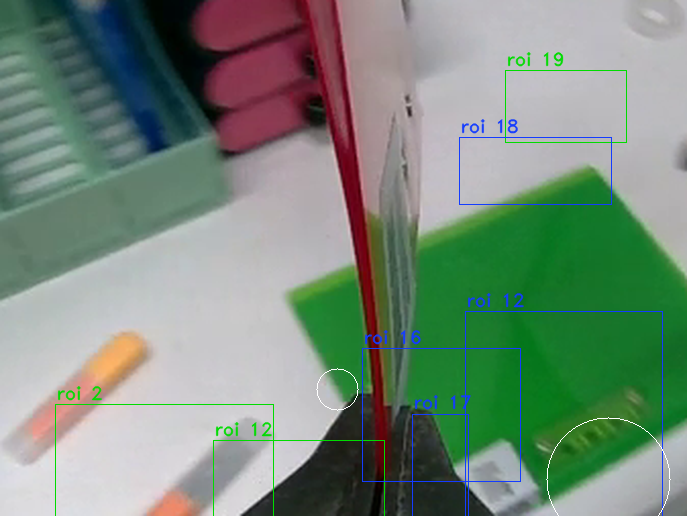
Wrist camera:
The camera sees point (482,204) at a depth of 28 inches.
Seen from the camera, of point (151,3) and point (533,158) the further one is point (533,158).
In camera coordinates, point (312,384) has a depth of 24 inches.
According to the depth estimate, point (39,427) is 23 inches from the camera.
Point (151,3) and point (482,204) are 12 inches apart.
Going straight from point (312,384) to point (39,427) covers 8 inches.
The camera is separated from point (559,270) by 27 inches.
